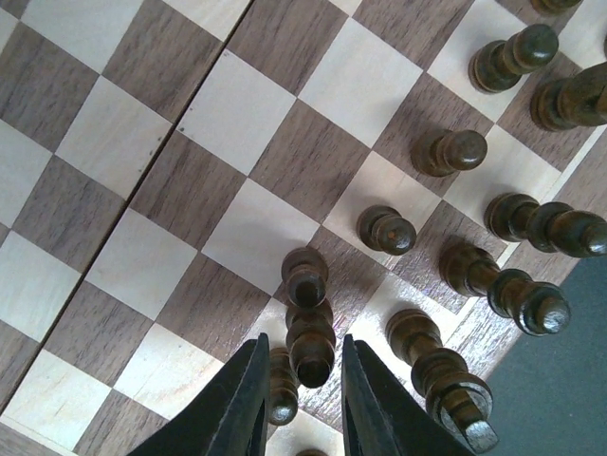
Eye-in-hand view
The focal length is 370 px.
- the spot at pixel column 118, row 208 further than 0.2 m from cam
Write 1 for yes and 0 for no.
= 0
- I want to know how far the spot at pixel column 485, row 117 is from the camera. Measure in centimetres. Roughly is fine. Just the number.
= 12
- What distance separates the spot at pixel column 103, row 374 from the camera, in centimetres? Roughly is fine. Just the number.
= 13
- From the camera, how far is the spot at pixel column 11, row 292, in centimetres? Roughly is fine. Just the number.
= 13
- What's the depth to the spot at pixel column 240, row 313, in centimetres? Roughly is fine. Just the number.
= 13
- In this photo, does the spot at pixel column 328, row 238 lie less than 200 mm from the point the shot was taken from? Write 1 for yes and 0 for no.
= 1
